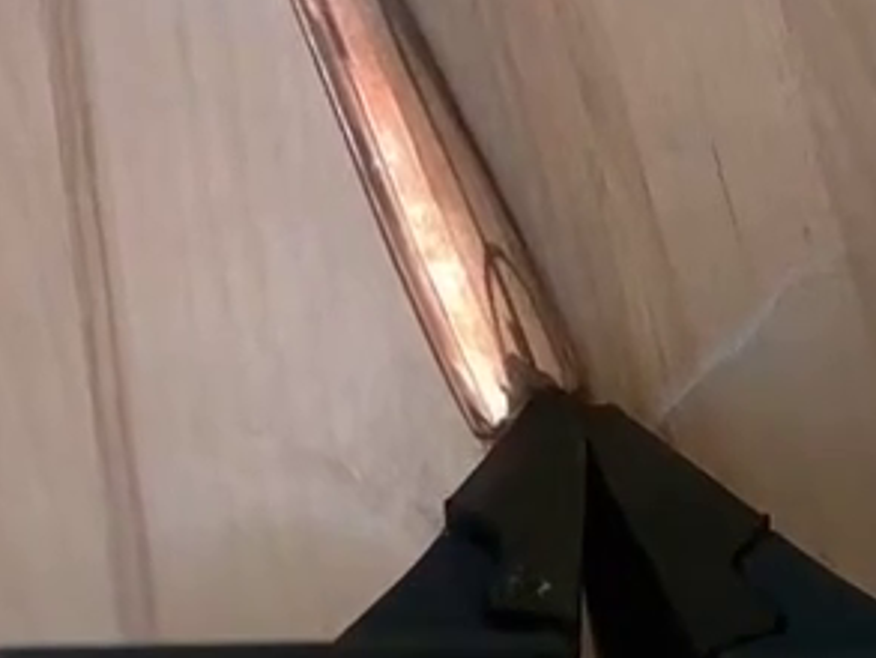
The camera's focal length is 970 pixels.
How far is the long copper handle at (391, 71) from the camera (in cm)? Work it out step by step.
True size ≈ 1.3 cm
Edge pixels: (334, 99), (428, 54)
Apparent size = sqrt((428 - 334)^2 + (99 - 54)^2) = 104 px
Depth = focal length * true size / apparent size = 970 * 1.3 / 104 = 12.1 cm
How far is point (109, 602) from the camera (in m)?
0.12
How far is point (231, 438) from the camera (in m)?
0.12
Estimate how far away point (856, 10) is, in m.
0.12
